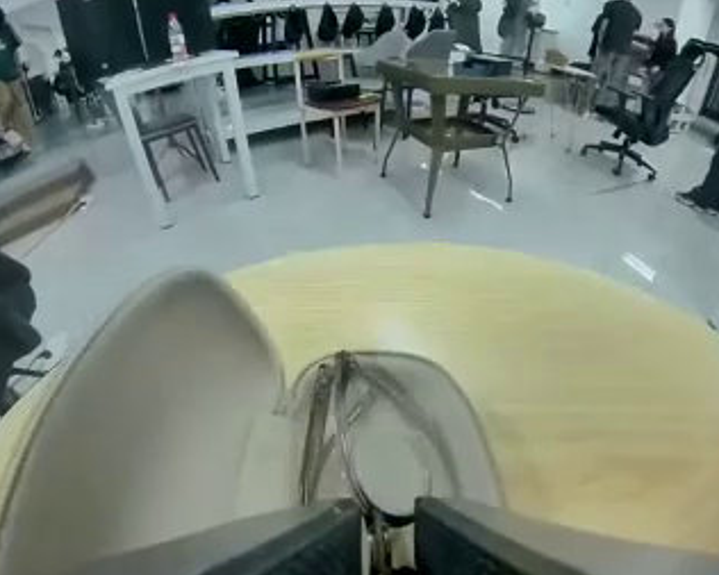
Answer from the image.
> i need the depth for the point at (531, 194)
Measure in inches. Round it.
Roughly 76 inches from the viewpoint.
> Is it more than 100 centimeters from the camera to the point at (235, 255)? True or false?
true
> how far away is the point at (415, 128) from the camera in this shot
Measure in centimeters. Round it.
The depth is 170 centimeters.
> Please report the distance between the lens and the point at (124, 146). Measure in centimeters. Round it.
Depth: 271 centimeters.
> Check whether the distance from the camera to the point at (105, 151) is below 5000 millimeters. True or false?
true
